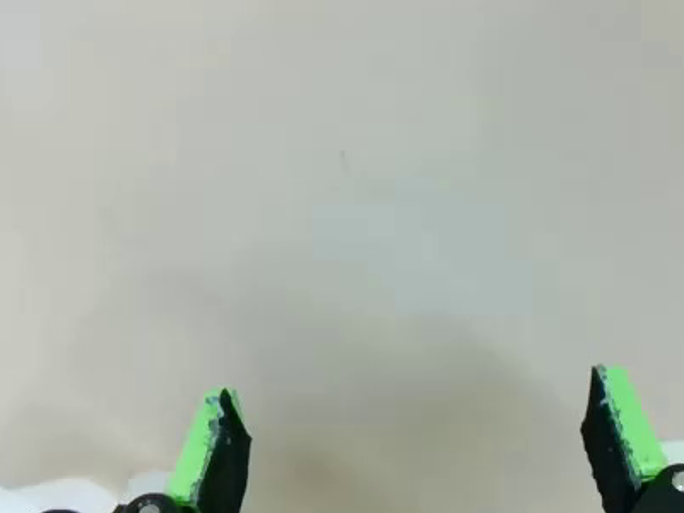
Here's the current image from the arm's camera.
Query: How far from the camera would you say the point at column 477, row 60 is, in centimeters? No need to be exact. Tell me briefly.
Result: Depth: 26 centimeters.
Query: How far off is the point at column 329, row 503 from the point at column 488, row 199, in centimeters? No need to be exact. Tell me briefly.
Result: Best guess: 14 centimeters.
Query: I'm checking: the point at column 96, row 382 further than 19 centimeters from the camera? Answer yes or no.
Result: Yes.
